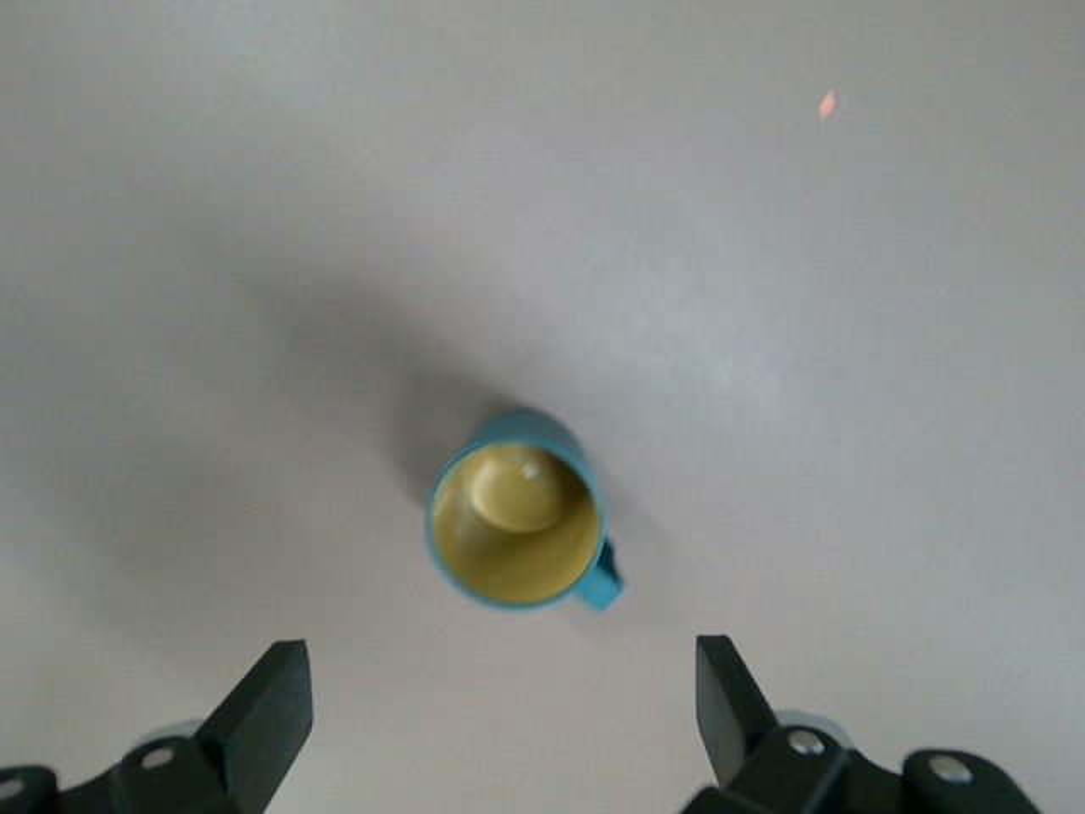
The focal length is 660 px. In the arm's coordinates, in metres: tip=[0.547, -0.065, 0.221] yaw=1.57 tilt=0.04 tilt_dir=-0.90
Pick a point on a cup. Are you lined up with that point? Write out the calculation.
Cup: pixel (514, 509)
Going straight down, the gripper lands at: (534, 467)
Offset right in the image ≈ -0.011 m
Offset up in the image ≈ -0.023 m
Image right, in the arm's axes = (cos(yaw), sin(yaw)) = (cos(1.57), sin(1.57)) = (0.001, 1.000)
Image up, in the arm's axes = (-sin(yaw), cos(yaw)) = (-1.000, 0.001)
Move = offset right * image right + offset up * image up = -0.011 * (0.001, 1.000) + (-0.023) * (-1.000, 0.001) = (0.023, -0.011) m
Goal = tip + move = (0.547, -0.065) + (0.023, -0.011) = (0.570, -0.076) m
Distance to move = sqrt(0.023^2 + (-0.011)^2) = 0.025 m
Lined up (within 0.02 m)? 0.025 >= 0.02, so no
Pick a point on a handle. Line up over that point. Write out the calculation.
Handle: pixel (600, 585)
Going straight down, the gripper lands at: (534, 467)
Offset right in the image ≈ 0.033 m
Offset up in the image ≈ -0.041 m
Image right, in the arm's axes = (cos(yaw), sin(yaw)) = (cos(1.57), sin(1.57)) = (0.001, 1.000)
Image up, in the arm's axes = (-sin(yaw), cos(yaw)) = (-1.000, 0.001)
Move = offset right * image right + offset up * image up = 0.033 * (0.001, 1.000) + (-0.041) * (-1.000, 0.001) = (0.041, 0.033) m
Goal = tip + move = (0.547, -0.065) + (0.041, 0.033) = (0.588, -0.032) m
Distance to move = sqrt(0.041^2 + 0.033^2) = 0.053 m
Lined up before moving (within 0.02 m)? 0.053 >= 0.02, so no
